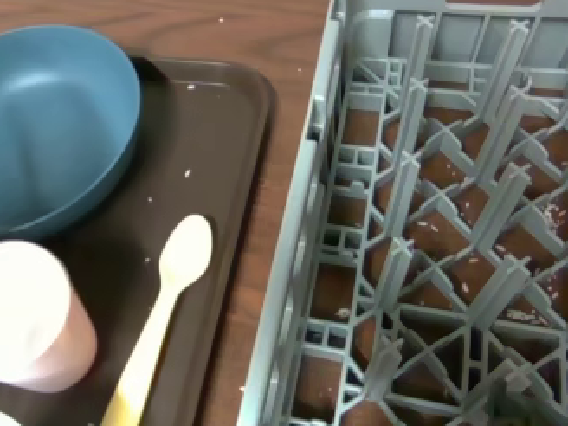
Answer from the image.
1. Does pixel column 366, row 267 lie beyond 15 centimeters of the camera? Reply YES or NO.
YES
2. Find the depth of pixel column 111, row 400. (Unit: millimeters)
328 millimeters
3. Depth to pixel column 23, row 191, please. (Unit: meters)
0.416 meters
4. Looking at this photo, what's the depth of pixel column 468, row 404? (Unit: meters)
0.320 meters
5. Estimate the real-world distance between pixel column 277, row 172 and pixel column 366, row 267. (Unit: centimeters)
9.8 centimeters
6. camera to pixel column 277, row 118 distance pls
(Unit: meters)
0.445 meters
